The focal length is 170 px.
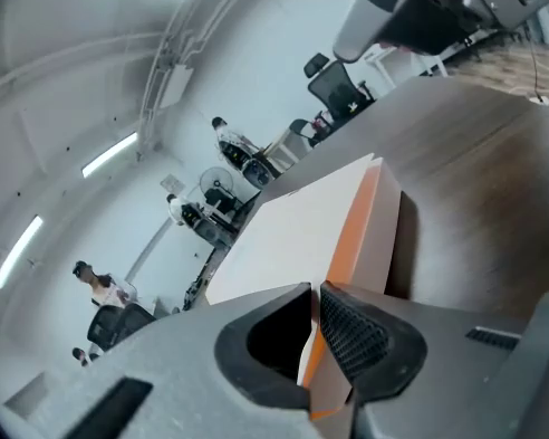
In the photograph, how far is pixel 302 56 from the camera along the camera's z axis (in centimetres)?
192.0

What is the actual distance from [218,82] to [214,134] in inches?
43.88

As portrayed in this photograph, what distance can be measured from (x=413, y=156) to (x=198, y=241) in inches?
178.46

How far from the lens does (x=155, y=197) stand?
3734 mm

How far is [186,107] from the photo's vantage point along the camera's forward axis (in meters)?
3.109

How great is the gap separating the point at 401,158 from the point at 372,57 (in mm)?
2524

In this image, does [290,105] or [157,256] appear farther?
[157,256]

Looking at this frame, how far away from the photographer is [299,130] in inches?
83.35

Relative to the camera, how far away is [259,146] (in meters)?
3.373

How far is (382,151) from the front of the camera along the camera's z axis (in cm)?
27.7

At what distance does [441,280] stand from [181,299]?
4.381 m

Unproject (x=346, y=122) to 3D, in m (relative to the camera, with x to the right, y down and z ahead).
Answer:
(0.788, -1.104, 1.599)

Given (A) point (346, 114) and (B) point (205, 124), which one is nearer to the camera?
(A) point (346, 114)

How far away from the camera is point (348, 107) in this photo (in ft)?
5.163

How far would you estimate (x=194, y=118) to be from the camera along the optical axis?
326.3 centimetres

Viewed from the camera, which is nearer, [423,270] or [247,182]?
[423,270]

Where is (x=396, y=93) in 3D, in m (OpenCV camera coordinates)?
(0.368, -0.394, 0.350)

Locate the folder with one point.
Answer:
(315, 226)
